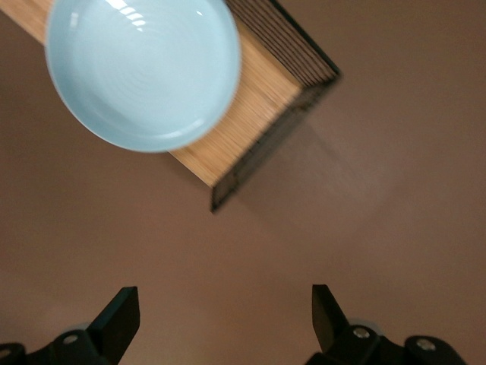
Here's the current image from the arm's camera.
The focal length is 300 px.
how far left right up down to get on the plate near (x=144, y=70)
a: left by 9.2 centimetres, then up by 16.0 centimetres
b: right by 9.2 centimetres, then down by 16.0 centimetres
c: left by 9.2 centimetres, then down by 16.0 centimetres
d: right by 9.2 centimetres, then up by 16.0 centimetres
a
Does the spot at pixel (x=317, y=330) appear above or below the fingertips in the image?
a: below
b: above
a
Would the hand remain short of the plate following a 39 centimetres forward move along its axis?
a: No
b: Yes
a
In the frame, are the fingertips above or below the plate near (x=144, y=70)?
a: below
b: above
a
